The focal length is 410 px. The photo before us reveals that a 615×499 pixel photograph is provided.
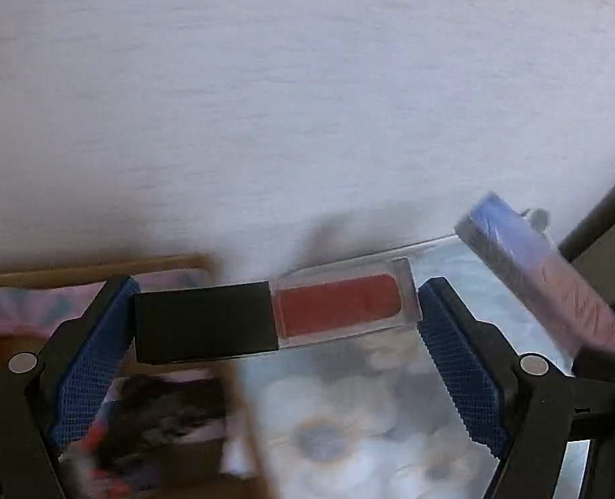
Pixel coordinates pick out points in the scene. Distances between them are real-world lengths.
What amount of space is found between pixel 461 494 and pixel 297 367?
0.212 m

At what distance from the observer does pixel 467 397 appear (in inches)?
3.34

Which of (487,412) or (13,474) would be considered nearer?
(13,474)

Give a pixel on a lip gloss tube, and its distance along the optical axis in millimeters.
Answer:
(273,318), 104 millimeters

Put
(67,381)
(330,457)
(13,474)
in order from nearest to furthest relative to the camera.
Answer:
1. (13,474)
2. (67,381)
3. (330,457)

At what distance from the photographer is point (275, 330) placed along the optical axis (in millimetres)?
103

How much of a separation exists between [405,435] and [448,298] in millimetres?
310

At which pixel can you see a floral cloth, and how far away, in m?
(365, 483), 0.327 m

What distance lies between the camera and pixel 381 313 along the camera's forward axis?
4.26 inches

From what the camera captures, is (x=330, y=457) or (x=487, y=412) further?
(x=330, y=457)

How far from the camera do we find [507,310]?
43.4cm

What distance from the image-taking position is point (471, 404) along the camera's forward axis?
82 millimetres

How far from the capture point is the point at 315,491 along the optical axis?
317 millimetres

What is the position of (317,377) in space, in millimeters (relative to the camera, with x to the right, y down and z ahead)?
(10, 122, 378)

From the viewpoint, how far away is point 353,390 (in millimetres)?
378

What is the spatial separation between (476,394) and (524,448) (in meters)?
0.023

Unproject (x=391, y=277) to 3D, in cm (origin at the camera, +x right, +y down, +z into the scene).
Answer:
(2.3, 0.8, 11.1)

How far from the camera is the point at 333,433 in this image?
35.0 cm

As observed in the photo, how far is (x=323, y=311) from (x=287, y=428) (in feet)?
0.929
